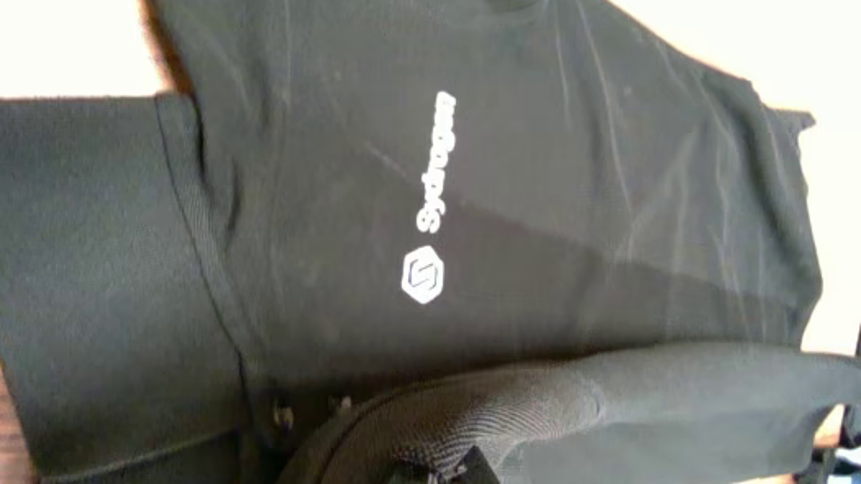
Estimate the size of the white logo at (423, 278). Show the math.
True span ≈ 2.6 cm
Edges: (423, 246), (423, 302)
Span in the image = 302 − 246 = 56 px
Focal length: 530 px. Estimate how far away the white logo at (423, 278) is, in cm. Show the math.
Depth = focal length × true span ÷ span in the image = 530 × 2.6 ÷ 56 = 24.6 cm
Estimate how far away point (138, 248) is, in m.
0.17
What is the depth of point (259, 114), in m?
0.20
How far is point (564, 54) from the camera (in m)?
0.30
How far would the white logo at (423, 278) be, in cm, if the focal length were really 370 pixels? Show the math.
Depth = focal length × true span ÷ span in the image = 370 × 2.6 ÷ 56 = 17.2 cm
